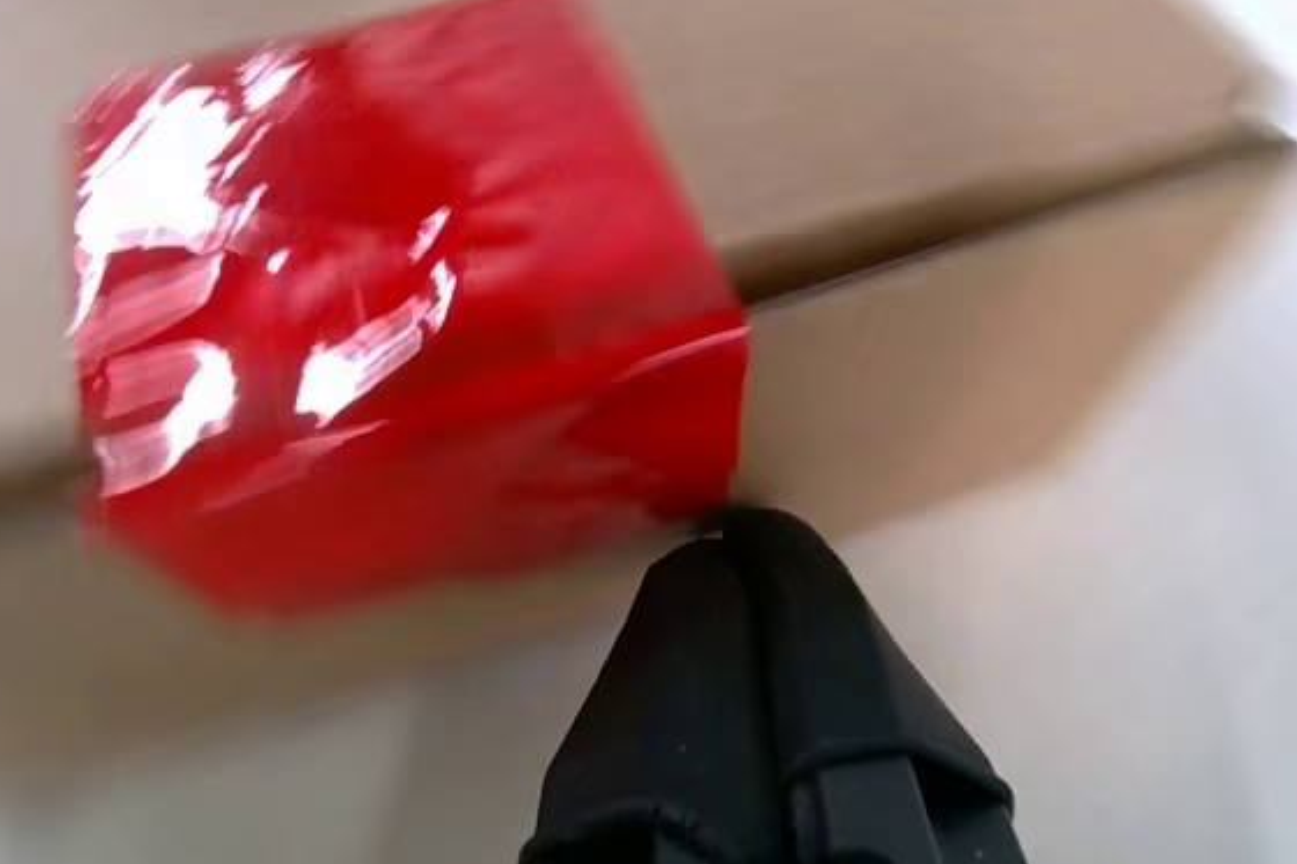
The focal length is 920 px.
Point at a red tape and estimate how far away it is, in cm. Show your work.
Position in the image: (408, 330)
Opposite edges: (79, 378), (700, 236)
Apparent size = √((700 − 79)² + (378 − 236)²) = 637 px
True size ≈ 4.4 cm
Depth = focal length × true size / apparent size = 920 × 4.4 / 637 = 6.4 cm
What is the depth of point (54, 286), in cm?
6.9
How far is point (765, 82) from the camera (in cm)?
7.7
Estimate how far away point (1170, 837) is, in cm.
10.7
